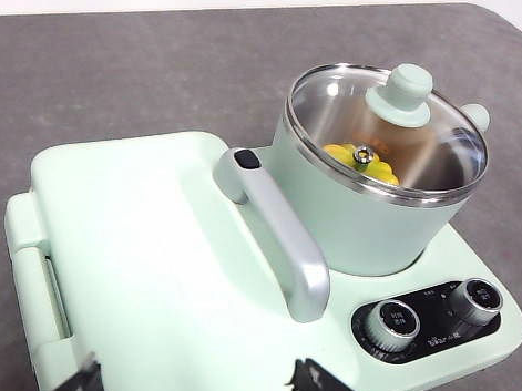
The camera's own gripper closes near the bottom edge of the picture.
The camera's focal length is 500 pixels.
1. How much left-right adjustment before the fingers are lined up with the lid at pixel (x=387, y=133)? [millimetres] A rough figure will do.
141 to the right
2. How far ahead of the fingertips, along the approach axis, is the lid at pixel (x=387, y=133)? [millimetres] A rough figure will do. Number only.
288
